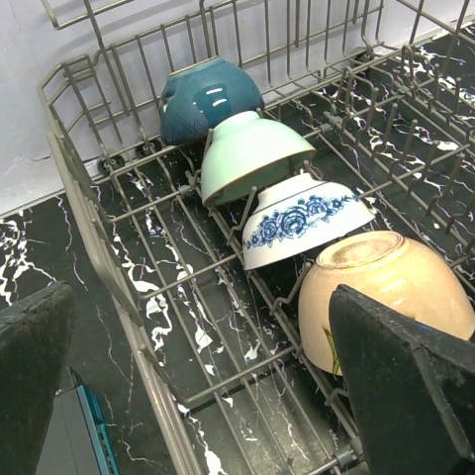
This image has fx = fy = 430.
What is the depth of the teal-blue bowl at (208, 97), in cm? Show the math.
Actual span ≈ 10.6 cm
Edges: (160, 119), (249, 75)
Apparent span = √((249 - 160)² + (119 - 75)²) = 99 px
Depth = focal length · actual span / apparent span = 430 · 10.6 / 99 = 46.0 cm
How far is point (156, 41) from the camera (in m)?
0.468
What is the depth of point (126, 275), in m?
0.450
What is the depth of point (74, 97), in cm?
47.5
